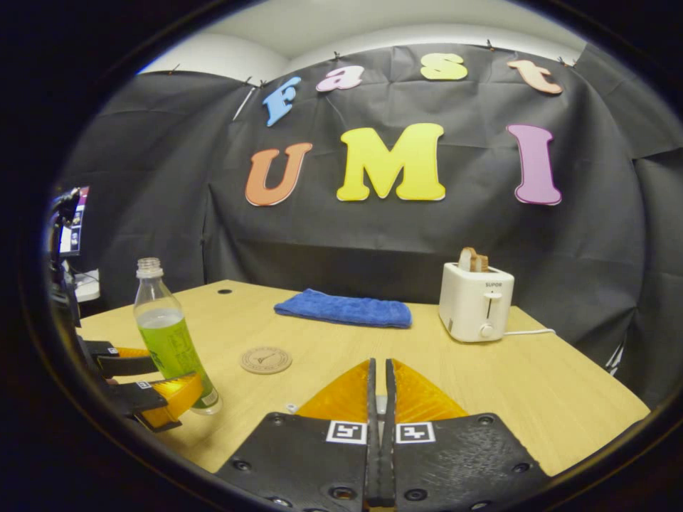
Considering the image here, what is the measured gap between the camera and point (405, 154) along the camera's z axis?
0.639 meters

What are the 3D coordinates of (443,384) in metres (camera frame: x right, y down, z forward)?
(0.141, 0.218, 0.260)

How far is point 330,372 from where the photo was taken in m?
0.312

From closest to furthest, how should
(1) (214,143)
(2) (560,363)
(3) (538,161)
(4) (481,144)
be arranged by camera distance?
(2) (560,363) < (3) (538,161) < (4) (481,144) < (1) (214,143)

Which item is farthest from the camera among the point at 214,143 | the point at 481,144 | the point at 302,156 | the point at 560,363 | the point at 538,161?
the point at 214,143

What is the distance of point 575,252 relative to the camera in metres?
0.392

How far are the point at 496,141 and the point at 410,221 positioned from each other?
419mm

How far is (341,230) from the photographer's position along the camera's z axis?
28.70 inches

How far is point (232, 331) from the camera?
438mm

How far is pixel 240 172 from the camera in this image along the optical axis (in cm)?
94.1

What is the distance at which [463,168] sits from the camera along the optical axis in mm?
557

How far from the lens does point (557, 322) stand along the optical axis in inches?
16.81

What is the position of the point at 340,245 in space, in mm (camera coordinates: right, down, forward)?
(-4, -37, 730)

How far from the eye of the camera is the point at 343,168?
73.2 cm

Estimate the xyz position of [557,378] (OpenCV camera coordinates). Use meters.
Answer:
(0.326, 0.226, 0.177)

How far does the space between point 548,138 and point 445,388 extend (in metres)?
0.806

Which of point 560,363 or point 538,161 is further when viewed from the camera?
point 538,161

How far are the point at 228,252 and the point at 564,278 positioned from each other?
51.15 inches

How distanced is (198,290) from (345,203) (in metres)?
0.662

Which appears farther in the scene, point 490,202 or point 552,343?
point 490,202

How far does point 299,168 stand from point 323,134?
0.586 feet

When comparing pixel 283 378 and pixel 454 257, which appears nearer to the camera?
pixel 283 378

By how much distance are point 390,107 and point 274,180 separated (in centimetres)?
55.5
